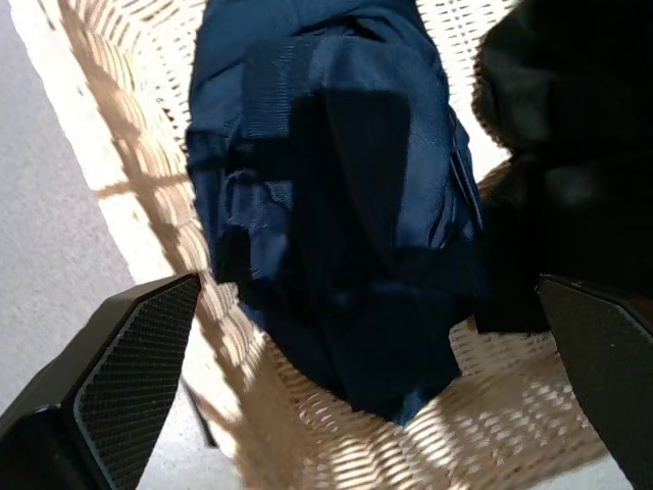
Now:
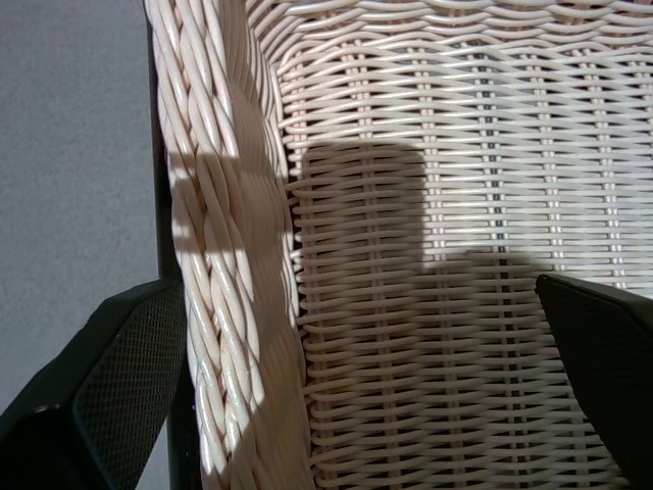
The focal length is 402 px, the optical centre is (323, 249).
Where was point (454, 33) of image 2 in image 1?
out of view
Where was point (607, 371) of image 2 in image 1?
on the gripper
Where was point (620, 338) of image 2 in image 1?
on the gripper
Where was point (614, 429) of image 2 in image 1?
on the gripper
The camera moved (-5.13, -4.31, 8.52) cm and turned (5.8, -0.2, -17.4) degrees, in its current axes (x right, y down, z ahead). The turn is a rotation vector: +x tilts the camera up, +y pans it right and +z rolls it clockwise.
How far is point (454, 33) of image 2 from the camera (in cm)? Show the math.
In image 1: out of view, so can't triangulate
Depth ≈ 15.3 cm
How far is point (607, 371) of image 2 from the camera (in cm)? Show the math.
In image 1: it moves with the camera, so can't triangulate
Depth ≈ 8.2 cm
